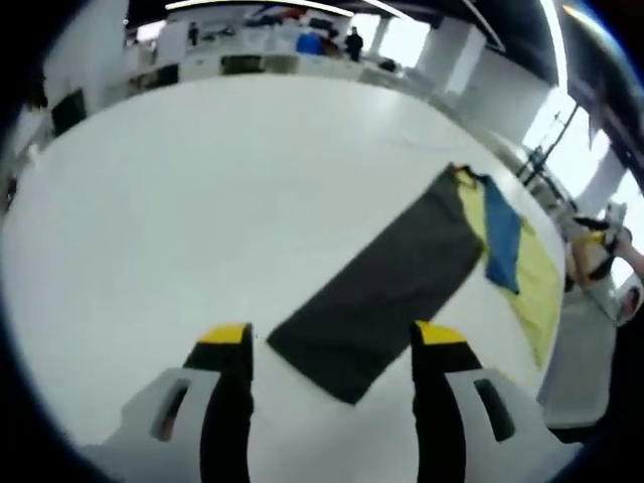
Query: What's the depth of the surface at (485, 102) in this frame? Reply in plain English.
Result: The surface at (485, 102) sits about 3081 mm away.
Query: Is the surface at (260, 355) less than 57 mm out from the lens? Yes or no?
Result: no
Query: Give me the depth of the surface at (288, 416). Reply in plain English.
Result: The depth is 113 mm.
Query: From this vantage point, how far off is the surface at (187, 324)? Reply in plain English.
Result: I'd say 135 mm.
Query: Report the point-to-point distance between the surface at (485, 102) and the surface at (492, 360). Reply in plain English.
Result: Looks like 5335 mm.
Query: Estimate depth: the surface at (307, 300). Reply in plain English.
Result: Its depth is about 178 mm.
